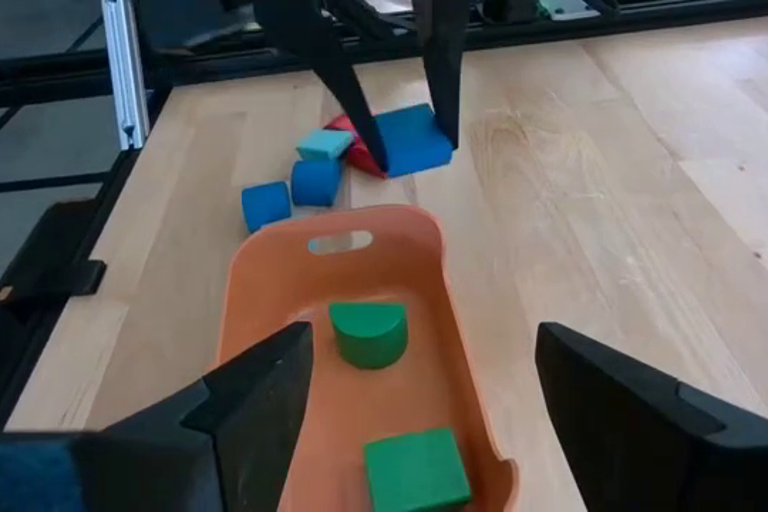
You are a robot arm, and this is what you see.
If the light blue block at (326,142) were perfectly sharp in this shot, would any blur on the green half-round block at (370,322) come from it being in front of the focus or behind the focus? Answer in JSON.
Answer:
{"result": "in front of the focus"}
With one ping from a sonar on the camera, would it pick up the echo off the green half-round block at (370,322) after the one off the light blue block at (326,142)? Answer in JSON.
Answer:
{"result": "no"}
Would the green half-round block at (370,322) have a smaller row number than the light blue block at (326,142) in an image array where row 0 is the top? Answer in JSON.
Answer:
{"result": "no"}
